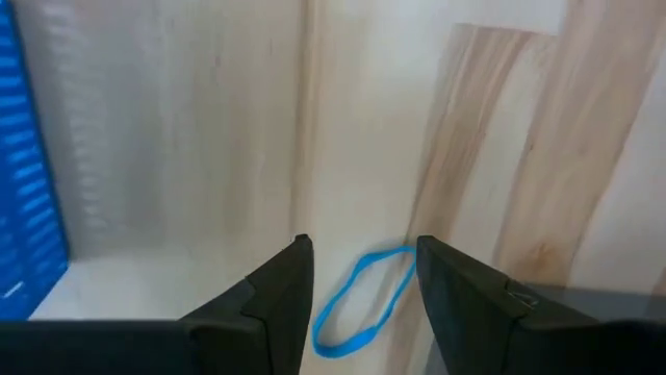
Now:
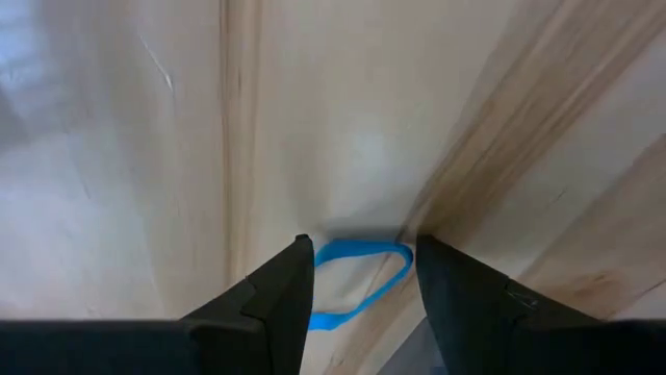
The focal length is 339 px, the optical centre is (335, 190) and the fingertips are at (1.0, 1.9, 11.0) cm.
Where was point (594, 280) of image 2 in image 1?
[541, 249]
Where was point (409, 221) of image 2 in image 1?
[410, 226]
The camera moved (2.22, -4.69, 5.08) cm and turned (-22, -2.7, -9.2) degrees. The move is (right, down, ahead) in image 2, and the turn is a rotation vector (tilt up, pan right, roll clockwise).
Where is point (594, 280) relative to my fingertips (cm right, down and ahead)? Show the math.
In image 1: (541, 249)
Lens distortion: small
Without the rotation = (541, 249) rotated by (22, 2.7, 9.2) degrees = (559, 152)
Disparity in y = 152 - 280 = -128 px
Pixels from centre = 152 - 190 = -38 px
Depth = (focal length * move down - pixels from centre * move ahead) / disparity = (339 * (-4.69) - (-38) * 5.08) / (-128) = (-1589.91 - (-193.04)) / (-128) = -1396.87 / (-128) = 10.9 cm
Right of the camera ~ 8.5 cm
Down from the camera ~ 2.9 cm
From the fingertips = (right, down, depth) - fingertips = (8.5, 2.9, 10.9) - (1.0, 1.9, 11.0) = (7.5, 1.0, -0.1) cm
Would the fingertips close on that exact spot? no
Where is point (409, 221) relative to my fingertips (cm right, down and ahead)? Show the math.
In image 1: (410, 226)
Lens distortion: small
Without the rotation = (410, 226) rotated by (22, 2.7, 9.2) degrees = (433, 107)
Disparity in y = 107 - 221 = -114 px
Pixels from centre = 107 - 190 = -83 px
Depth = (focal length * move down - pixels from centre * move ahead) / disparity = (339 * (-4.69) - (-83) * 5.08) / (-114) = (-1589.91 - (-421.64)) / (-114) = -1168.27 / (-114) = 10.2 cm
Right of the camera = (x - centre x) * depth / focal length = (409 - 335) * 10.2 / 339 = 2.2 cm
Down from the camera = (y - centre y) * depth / focal length = (221 - 190) * 10.2 / 339 = 0.9 cm
From the fingertips = (right, down, depth) - fingertips = (2.2, 0.9, 10.2) - (1.0, 1.9, 11.0) = (1.2, -1.0, -0.8) cm
Would the fingertips close on that exact spot? maybe
